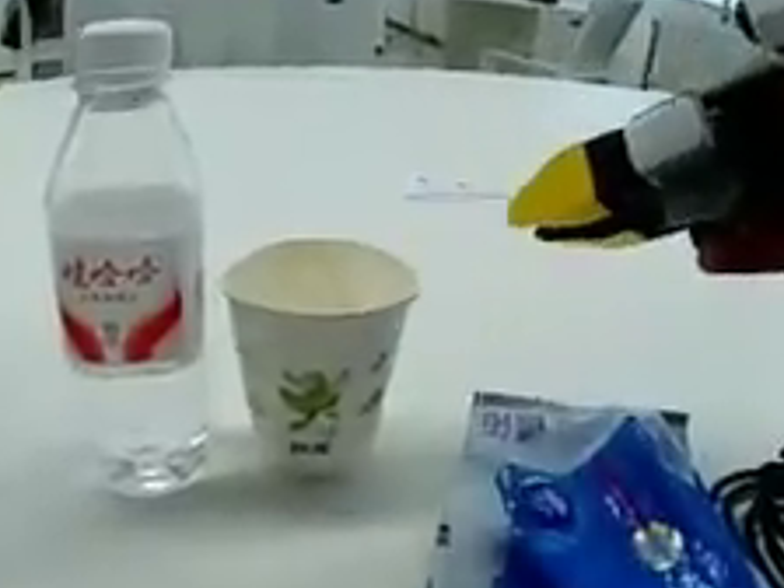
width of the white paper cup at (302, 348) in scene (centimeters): 6.1
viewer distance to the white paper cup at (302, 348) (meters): 0.254
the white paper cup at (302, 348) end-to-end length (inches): 3.6
